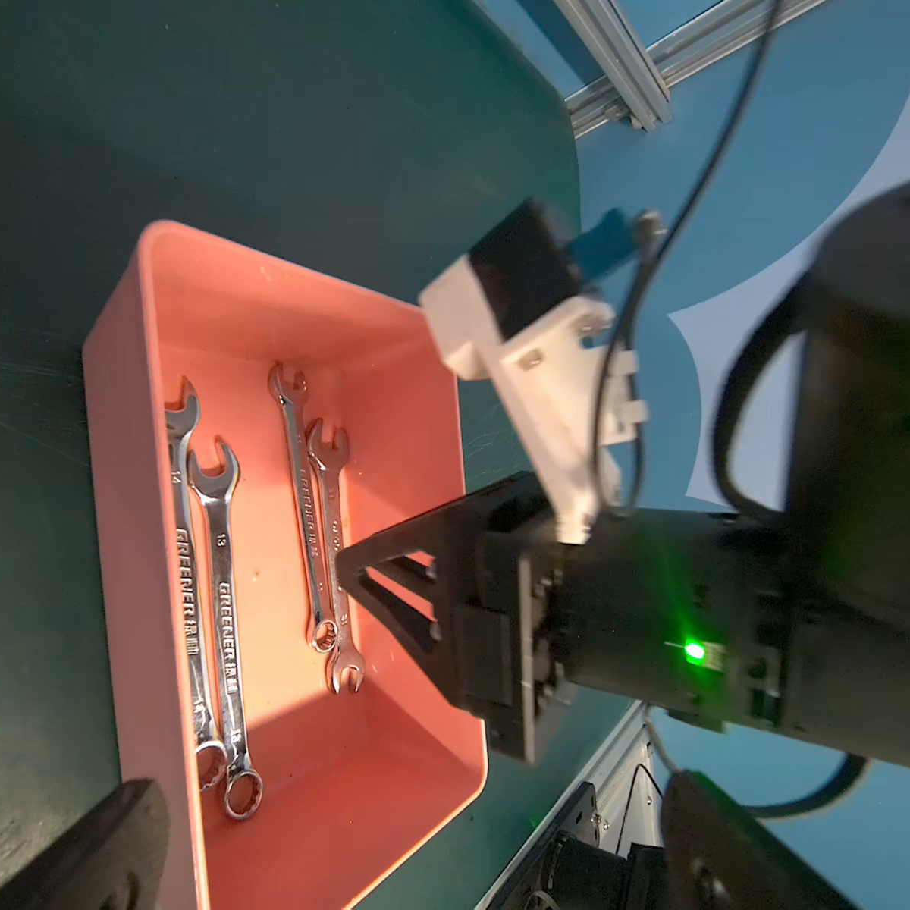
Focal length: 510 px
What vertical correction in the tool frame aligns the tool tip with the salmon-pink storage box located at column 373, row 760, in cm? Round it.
18 centimeters down
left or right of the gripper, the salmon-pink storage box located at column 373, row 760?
left
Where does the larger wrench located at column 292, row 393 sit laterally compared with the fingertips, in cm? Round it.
7 centimeters left
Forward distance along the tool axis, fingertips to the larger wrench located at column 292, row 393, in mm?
roughly 207 millimeters
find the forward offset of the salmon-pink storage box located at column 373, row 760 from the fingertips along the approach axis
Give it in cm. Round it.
roughly 13 centimeters
